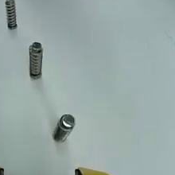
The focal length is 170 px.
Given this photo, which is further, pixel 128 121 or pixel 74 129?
pixel 128 121

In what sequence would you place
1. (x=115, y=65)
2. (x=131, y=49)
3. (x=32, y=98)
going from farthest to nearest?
(x=131, y=49) → (x=115, y=65) → (x=32, y=98)

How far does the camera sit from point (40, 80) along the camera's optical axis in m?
0.22

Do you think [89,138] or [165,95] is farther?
[165,95]

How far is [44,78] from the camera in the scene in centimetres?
22.7

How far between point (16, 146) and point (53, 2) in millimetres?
299

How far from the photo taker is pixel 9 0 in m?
0.21

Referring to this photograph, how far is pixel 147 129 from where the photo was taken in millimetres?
237

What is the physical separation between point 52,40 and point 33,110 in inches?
4.96

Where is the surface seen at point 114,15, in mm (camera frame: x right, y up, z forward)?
(69, 161, 358)

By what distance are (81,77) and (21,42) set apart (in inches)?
4.39

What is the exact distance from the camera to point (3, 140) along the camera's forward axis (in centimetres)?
17.1

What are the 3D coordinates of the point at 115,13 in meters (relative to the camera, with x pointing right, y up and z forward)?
(0.075, 0.167, 0.364)

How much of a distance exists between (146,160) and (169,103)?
114 millimetres

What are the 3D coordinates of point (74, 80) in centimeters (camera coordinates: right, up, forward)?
(-1.8, 1.0, 23.9)

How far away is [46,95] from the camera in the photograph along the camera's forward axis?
21.5 centimetres

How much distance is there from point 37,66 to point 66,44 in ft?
0.28

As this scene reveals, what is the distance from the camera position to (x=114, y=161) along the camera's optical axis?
19.9cm

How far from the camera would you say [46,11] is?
0.997 ft

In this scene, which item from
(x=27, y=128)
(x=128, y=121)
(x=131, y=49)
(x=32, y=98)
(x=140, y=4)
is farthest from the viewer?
(x=140, y=4)

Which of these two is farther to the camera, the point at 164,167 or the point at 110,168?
the point at 164,167

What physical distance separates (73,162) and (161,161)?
0.452 ft

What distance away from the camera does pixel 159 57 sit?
330mm
